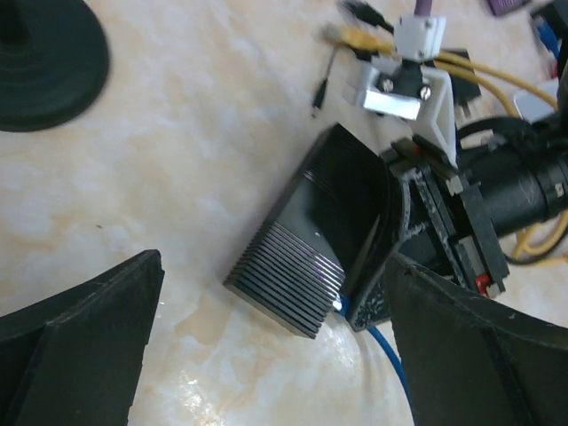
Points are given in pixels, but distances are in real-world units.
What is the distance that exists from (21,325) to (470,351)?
95 millimetres

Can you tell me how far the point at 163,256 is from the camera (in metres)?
0.248

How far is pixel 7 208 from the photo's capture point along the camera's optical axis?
21.9 centimetres

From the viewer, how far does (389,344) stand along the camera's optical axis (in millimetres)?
296

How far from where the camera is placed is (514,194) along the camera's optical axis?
8.70 inches

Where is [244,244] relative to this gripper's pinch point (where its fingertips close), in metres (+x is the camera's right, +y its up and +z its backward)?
(-0.022, -0.003, -0.123)

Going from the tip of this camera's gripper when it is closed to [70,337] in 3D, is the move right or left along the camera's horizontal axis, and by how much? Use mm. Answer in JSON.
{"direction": "left", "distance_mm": 41}

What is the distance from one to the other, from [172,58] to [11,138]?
121mm

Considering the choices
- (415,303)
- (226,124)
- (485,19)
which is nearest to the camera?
(415,303)

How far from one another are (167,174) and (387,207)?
15.1 cm

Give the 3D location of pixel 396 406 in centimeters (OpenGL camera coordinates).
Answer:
(8.4, -14.5, -29.0)

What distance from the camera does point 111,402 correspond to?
10.3cm

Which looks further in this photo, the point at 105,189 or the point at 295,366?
the point at 295,366

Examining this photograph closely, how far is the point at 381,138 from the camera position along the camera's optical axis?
0.340 metres

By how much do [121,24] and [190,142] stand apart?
99mm

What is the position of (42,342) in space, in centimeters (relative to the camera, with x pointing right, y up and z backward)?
(-4.7, -2.5, -7.2)

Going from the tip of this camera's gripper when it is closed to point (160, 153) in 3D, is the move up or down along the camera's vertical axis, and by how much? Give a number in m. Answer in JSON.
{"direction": "up", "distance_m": 0.060}

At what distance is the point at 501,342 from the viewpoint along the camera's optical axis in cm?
7.4

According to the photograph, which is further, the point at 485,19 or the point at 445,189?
the point at 485,19

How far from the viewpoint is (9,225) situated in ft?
0.714

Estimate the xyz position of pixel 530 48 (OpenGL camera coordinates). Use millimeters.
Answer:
(287, 192, -454)

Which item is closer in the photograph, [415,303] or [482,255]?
[415,303]

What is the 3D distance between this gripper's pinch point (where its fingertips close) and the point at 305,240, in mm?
111

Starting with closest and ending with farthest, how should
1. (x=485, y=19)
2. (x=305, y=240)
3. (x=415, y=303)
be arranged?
1. (x=415, y=303)
2. (x=305, y=240)
3. (x=485, y=19)

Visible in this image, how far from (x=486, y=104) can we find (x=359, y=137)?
0.554ft

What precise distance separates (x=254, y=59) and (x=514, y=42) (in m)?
0.327

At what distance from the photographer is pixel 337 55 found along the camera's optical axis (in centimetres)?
34.1
